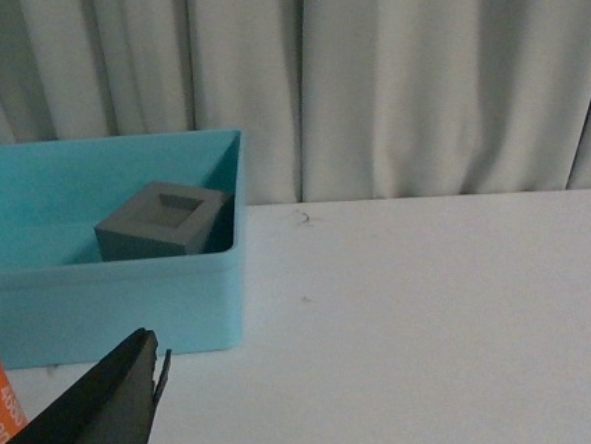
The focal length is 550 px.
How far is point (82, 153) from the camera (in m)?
0.593
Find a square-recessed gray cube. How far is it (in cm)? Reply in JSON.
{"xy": [168, 219], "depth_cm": 49.6}
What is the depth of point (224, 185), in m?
0.625
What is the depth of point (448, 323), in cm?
48.3
